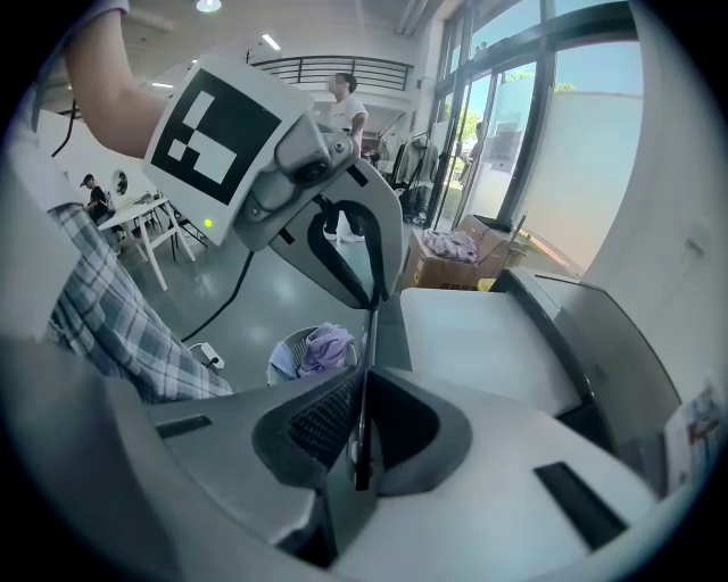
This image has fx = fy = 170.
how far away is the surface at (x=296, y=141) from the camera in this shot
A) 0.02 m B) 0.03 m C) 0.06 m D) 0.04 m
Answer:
C
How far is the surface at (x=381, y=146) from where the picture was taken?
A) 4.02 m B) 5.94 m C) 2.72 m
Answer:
A
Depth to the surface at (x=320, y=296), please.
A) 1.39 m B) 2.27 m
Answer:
A
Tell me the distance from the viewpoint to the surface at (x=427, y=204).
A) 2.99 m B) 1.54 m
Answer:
A
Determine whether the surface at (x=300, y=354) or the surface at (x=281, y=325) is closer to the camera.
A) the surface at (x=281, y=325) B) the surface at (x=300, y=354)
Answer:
B
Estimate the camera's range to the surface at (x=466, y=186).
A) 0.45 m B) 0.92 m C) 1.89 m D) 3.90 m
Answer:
C
